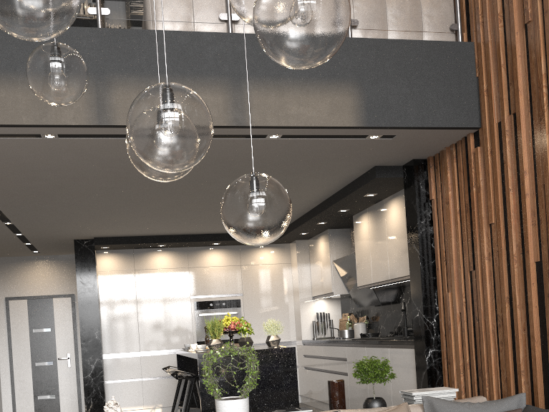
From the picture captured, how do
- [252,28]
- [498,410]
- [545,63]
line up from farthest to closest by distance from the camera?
[252,28] > [545,63] > [498,410]

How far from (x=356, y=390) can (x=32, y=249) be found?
4965mm

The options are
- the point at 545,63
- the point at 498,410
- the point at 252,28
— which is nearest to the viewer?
the point at 498,410

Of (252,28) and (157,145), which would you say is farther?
(252,28)

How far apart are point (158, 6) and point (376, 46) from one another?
1.46 meters

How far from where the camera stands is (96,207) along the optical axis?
20.7ft

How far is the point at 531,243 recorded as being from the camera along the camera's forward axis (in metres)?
4.02

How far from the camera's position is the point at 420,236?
206 inches

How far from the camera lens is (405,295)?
682 cm

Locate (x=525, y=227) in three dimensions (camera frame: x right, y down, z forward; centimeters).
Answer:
(158, 14, 406)

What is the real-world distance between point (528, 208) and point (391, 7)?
1.72 meters

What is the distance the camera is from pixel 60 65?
198cm

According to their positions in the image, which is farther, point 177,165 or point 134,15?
point 134,15

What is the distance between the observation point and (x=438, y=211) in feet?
17.0

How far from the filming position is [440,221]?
5145mm

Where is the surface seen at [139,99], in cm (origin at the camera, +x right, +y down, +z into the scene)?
(-36, -27, 174)

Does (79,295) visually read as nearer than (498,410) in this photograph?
No

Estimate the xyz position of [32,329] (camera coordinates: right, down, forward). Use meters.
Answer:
(-3.56, 1.78, 8.98)

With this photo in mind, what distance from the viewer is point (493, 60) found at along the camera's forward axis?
456 cm

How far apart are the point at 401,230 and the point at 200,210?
2149mm

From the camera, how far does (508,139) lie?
4.32 m

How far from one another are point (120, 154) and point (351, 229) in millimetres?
3795

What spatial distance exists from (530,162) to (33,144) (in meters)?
3.20
